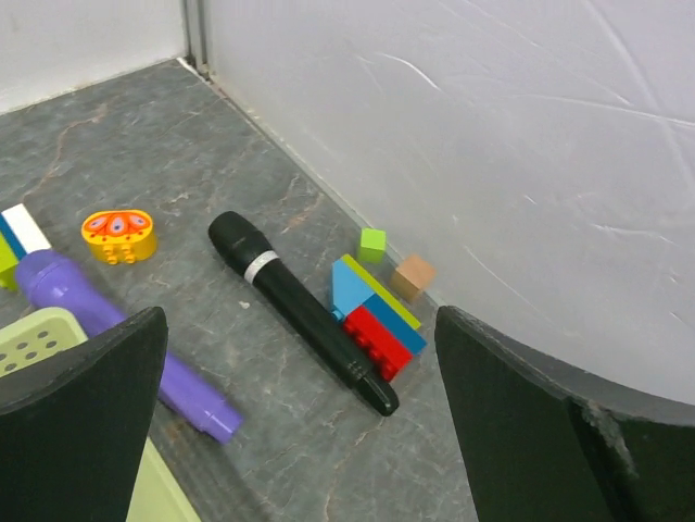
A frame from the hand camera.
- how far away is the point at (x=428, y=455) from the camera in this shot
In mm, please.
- About 388 mm
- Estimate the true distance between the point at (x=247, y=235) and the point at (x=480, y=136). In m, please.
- About 0.218 m
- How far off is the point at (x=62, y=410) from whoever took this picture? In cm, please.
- About 8.0 cm
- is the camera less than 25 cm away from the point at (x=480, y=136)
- No
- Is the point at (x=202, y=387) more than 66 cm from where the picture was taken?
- No
